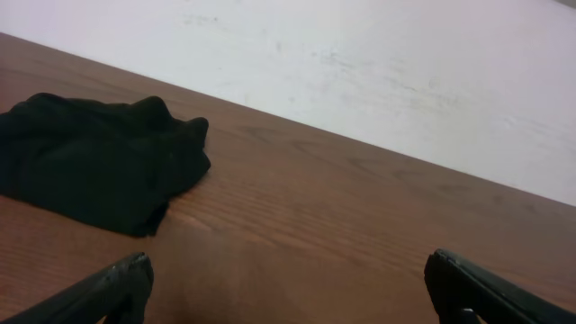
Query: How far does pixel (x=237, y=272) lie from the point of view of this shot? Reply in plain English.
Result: The camera is separated from pixel (x=237, y=272) by 27.8 centimetres.
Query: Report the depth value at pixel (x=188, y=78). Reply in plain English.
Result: Pixel (x=188, y=78) lies at roughly 57.8 centimetres from the camera.
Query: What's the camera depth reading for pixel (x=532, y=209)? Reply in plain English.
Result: From the viewpoint of this photo, pixel (x=532, y=209) is 62.4 centimetres away.
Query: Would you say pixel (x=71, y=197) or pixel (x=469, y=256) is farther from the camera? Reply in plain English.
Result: Between pixel (x=71, y=197) and pixel (x=469, y=256), the greater distance from the camera belongs to pixel (x=469, y=256).
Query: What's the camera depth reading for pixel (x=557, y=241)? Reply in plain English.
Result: Pixel (x=557, y=241) lies at roughly 53.6 centimetres from the camera.
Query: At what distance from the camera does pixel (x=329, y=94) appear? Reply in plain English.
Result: Along the camera's viewing axis, pixel (x=329, y=94) is 58.8 centimetres out.
